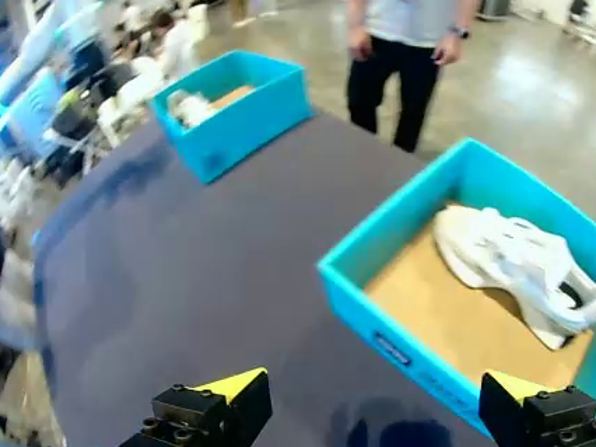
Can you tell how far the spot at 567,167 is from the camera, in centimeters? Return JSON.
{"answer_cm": 142.8}

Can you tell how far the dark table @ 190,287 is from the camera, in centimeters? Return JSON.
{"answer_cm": 48.9}

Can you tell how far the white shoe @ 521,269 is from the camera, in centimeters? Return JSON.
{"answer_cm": 28.1}

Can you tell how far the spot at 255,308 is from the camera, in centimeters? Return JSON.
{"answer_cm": 43.9}

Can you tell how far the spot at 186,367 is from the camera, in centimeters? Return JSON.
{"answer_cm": 40.5}

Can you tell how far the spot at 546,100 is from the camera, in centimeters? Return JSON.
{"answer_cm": 196.2}

